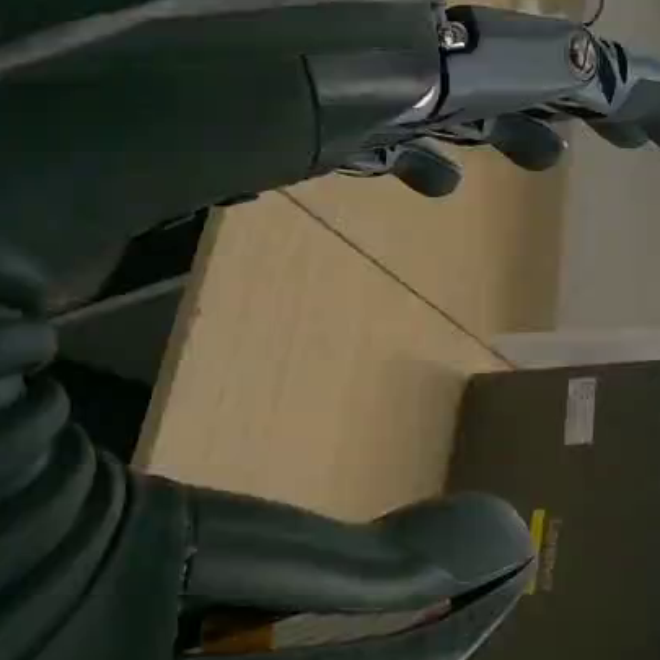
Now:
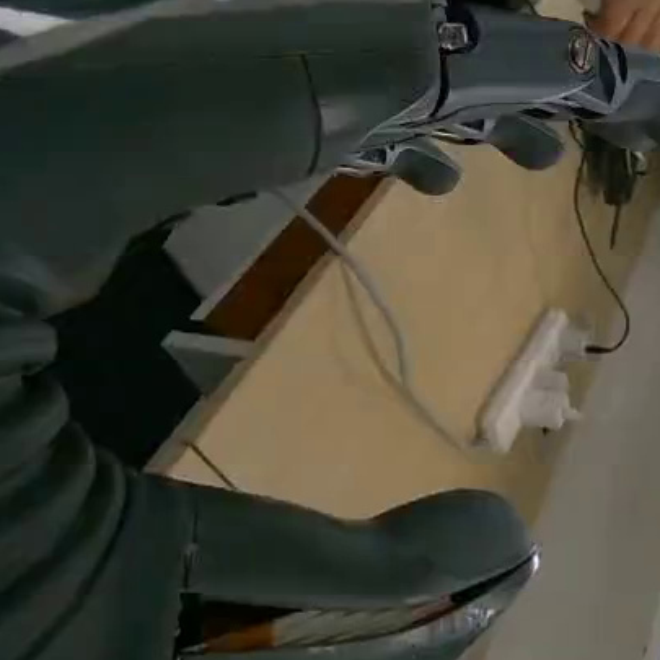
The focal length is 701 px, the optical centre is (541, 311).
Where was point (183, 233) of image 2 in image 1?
hidden
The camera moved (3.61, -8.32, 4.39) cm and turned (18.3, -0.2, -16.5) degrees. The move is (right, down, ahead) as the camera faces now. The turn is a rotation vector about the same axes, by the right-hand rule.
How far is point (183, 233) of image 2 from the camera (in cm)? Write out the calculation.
Same point in image 1: hidden, so can't triangulate
Estimated depth ≈ 125.2 cm
